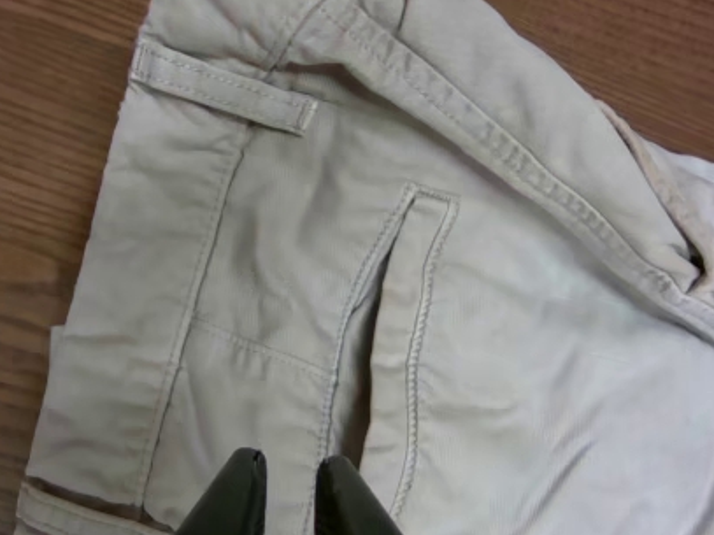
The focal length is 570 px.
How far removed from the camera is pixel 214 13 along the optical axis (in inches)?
5.90

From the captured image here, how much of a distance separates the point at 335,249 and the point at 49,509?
11.6cm

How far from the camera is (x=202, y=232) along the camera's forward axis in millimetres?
176

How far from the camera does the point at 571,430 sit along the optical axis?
0.678 ft

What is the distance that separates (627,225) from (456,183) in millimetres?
59

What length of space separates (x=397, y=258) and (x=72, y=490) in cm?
12.4

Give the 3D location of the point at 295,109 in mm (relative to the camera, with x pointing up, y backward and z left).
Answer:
(47, -168, 18)

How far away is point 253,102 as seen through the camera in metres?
0.165

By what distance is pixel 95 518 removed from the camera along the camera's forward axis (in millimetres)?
158

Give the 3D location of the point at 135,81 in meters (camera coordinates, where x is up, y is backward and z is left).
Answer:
(0.054, -0.159, 0.064)

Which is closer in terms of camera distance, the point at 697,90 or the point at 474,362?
the point at 474,362

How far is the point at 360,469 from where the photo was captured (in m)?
0.170

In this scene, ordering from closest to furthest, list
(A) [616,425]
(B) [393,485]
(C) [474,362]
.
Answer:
(B) [393,485] < (C) [474,362] < (A) [616,425]

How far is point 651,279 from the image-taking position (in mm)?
206

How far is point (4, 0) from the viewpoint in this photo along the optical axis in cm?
20.7

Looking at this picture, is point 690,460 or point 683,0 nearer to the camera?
point 690,460

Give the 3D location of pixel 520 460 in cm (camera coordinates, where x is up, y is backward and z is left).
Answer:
(-6.5, -19.6, -5.4)

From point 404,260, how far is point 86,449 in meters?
0.115

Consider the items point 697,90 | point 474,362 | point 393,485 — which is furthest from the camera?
point 697,90

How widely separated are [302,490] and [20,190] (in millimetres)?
148

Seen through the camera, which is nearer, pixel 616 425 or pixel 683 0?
pixel 616 425

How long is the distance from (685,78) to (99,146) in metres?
0.275

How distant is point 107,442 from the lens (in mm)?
163
